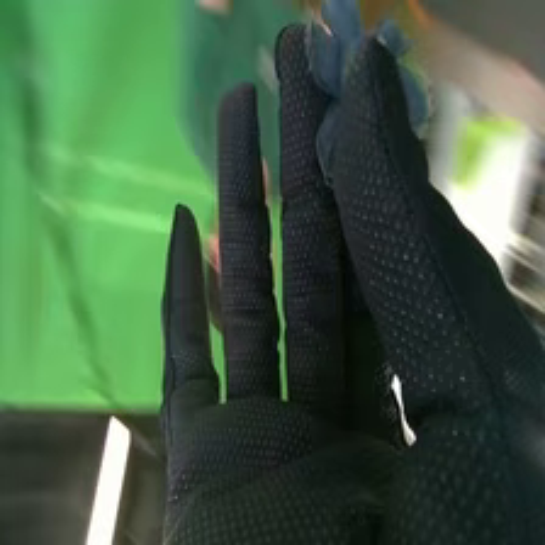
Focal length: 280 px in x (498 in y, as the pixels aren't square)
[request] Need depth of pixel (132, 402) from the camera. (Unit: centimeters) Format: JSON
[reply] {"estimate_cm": 138.0}
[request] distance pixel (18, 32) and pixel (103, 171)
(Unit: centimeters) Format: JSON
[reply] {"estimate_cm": 34.6}
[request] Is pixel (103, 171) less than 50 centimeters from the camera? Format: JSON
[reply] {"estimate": false}
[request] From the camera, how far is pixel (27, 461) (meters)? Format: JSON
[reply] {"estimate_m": 2.036}
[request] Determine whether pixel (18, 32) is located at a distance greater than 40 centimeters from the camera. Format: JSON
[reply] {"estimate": true}
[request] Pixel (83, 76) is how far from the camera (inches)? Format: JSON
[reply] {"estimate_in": 40.5}
